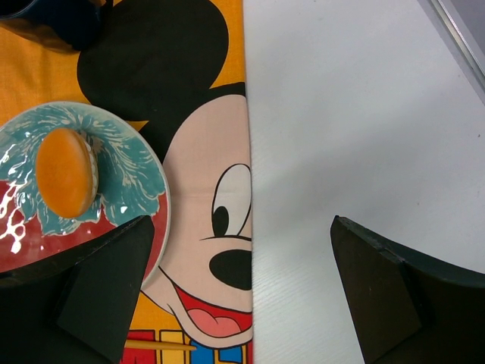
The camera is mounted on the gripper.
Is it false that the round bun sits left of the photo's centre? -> no
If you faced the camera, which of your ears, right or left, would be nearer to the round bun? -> right
